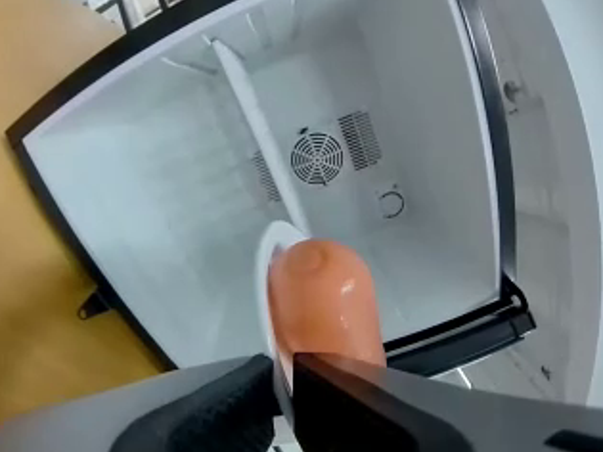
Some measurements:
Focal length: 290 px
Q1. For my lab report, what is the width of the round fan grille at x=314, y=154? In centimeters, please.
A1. 7.6 cm

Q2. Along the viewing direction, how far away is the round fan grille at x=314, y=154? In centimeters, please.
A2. 43.2 cm

